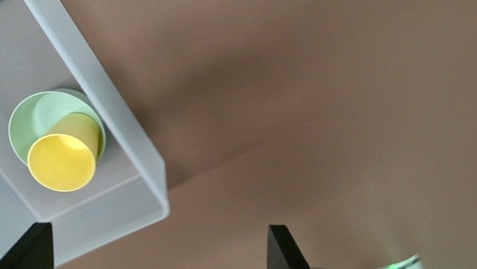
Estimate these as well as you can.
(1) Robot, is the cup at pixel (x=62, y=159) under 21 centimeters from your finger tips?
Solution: nope
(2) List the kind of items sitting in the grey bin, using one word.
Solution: Cups
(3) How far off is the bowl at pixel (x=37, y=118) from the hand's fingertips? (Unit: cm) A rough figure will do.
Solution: 39 centimeters
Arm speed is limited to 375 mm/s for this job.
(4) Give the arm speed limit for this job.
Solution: The arm speed limit is 375 mm/s.
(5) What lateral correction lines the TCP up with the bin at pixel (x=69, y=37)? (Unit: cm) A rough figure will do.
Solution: left 12 centimeters
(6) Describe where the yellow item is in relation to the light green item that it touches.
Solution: Partly inside the green cup
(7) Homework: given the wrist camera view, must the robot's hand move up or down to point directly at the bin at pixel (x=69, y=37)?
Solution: up
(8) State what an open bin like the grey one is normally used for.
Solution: It is normally used for storing or holding things.
